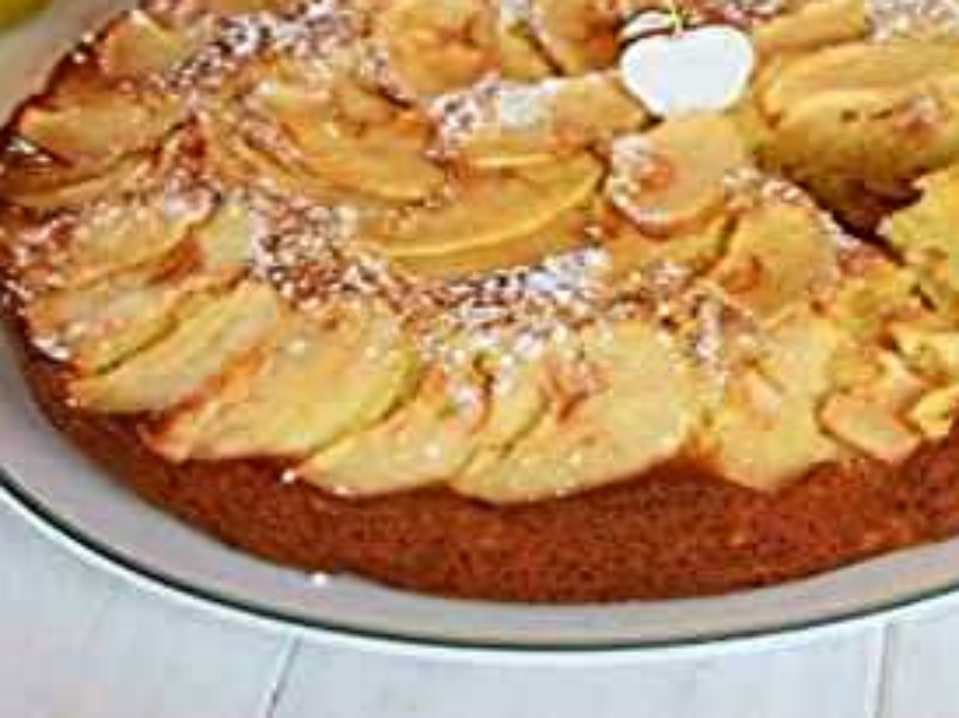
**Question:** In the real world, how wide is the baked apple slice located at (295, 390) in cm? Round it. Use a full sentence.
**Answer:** The true width of the baked apple slice located at (295, 390) is 2 centimetres.

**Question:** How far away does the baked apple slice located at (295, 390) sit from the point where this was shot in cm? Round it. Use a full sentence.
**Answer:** The photo places the baked apple slice located at (295, 390) at a depth of 71 centimetres.

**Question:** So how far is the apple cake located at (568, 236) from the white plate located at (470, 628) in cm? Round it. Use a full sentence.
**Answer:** The direct distance between the apple cake located at (568, 236) and the white plate located at (470, 628) works out to 9 centimetres.

